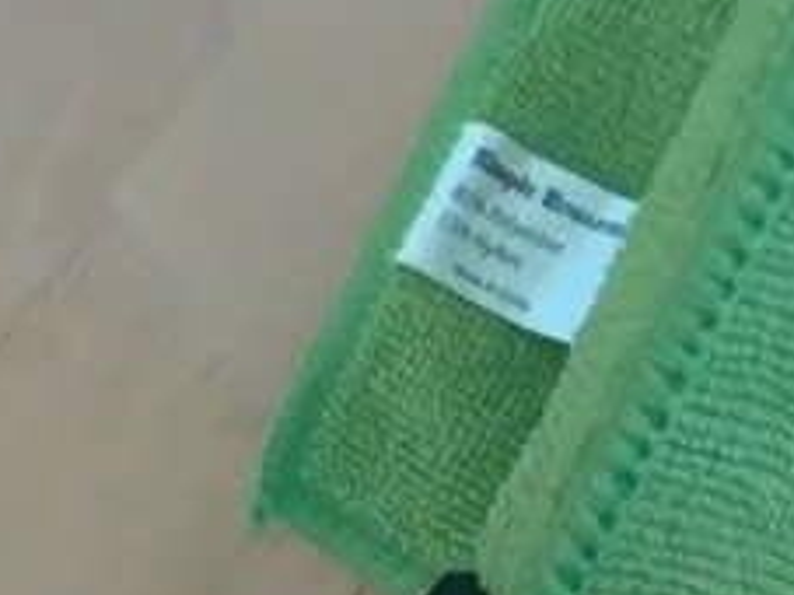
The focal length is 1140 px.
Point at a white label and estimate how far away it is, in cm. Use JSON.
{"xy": [519, 243], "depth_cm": 14.4}
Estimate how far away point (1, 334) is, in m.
0.155
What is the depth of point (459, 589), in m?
0.100
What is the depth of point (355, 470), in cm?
15.0
